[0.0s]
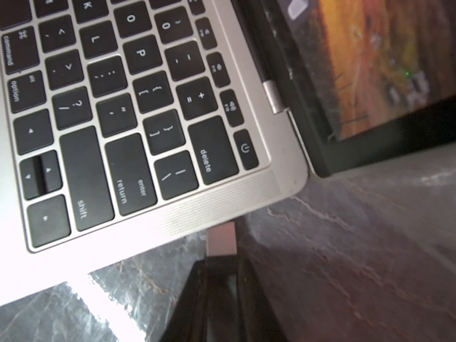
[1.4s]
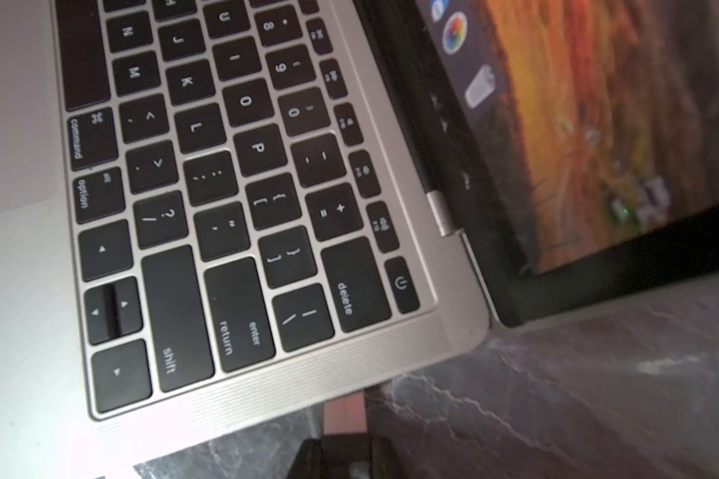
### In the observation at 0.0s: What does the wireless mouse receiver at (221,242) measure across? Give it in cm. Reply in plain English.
Approximately 1.2 cm.

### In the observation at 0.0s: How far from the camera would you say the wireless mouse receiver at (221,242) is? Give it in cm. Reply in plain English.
The wireless mouse receiver at (221,242) sits about 9.5 cm away.

